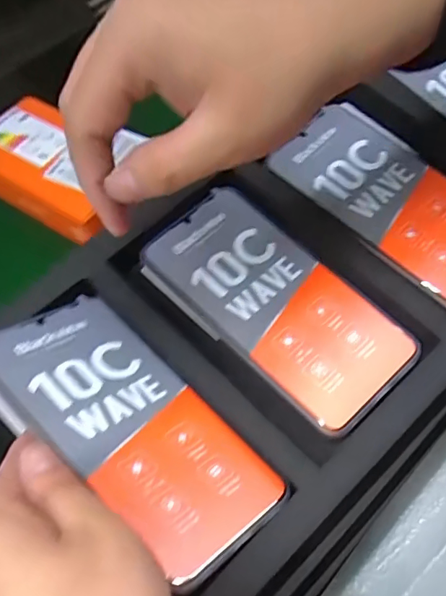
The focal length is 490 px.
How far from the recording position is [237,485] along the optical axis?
239mm

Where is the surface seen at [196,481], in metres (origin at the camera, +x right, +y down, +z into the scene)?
(-0.013, 0.093, 0.237)

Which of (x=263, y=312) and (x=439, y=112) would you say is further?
(x=439, y=112)

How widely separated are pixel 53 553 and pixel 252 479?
0.108 meters

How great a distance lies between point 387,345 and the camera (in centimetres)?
27.3

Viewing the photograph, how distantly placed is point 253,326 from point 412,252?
0.111 meters

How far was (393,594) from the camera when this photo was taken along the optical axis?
31.7 centimetres

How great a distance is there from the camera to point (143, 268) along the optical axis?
0.338 meters

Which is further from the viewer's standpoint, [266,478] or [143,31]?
[266,478]

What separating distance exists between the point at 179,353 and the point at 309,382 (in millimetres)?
76

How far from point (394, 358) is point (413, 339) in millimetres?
17

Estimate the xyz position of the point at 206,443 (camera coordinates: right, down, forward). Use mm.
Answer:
(-8, 79, 254)

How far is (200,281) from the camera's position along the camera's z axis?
315 mm

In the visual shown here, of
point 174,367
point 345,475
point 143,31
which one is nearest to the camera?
point 143,31

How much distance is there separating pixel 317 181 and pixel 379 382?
0.148m

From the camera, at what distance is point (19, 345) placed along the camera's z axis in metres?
0.287

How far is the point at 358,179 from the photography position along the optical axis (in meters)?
0.338

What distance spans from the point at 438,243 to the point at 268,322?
0.394 feet

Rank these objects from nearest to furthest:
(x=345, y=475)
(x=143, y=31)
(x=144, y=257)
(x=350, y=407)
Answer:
(x=143, y=31)
(x=345, y=475)
(x=350, y=407)
(x=144, y=257)

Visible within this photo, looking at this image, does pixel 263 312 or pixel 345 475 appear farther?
pixel 263 312

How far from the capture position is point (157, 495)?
0.758 ft

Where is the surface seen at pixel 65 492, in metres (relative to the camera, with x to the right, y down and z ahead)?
(-0.061, 0.078, 0.194)

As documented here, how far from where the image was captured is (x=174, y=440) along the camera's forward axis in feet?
0.831
